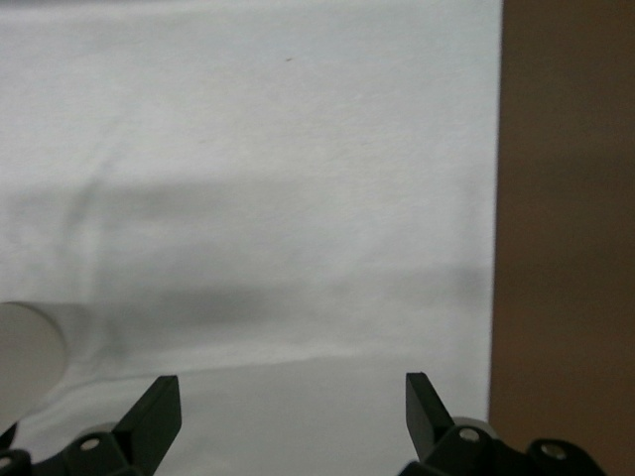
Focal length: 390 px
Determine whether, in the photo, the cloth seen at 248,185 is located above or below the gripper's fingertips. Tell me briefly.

The cloth seen at 248,185 appears above the gripper's fingertips in the photo.

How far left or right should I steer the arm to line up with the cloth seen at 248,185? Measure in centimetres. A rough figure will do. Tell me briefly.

For the cloth seen at 248,185: 5 centimeters left.

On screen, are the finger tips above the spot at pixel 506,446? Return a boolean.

True.

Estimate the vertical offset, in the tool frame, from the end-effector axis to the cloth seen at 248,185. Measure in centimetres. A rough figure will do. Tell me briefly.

You'd move 9 centimeters up.

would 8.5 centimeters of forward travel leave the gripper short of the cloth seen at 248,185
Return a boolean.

True

